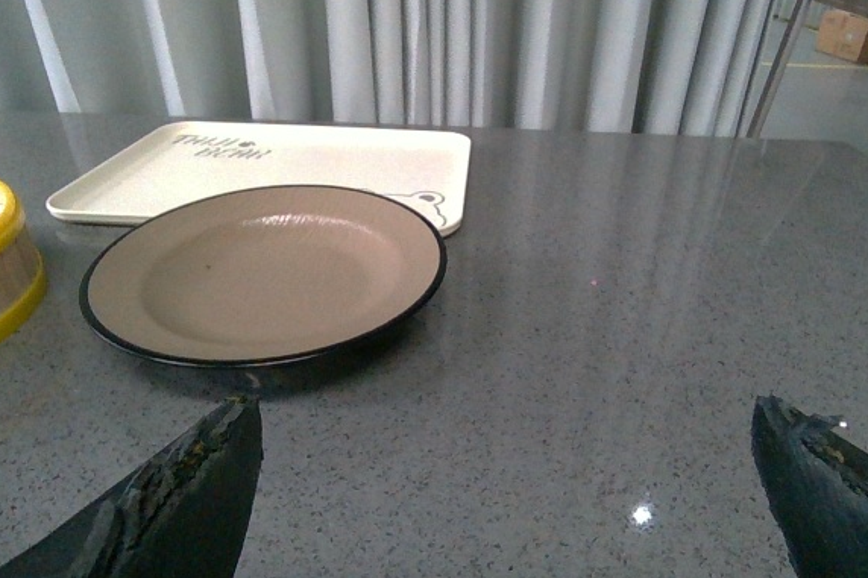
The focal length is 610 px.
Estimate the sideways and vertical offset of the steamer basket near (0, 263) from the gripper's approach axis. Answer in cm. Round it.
left: 29 cm, then down: 11 cm

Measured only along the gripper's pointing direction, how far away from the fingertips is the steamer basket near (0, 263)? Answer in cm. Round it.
~25 cm

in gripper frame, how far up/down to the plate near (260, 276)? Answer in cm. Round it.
down: 14 cm

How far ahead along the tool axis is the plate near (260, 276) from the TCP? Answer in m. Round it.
~0.29 m

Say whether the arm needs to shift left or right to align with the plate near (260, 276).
left

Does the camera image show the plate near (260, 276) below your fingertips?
no

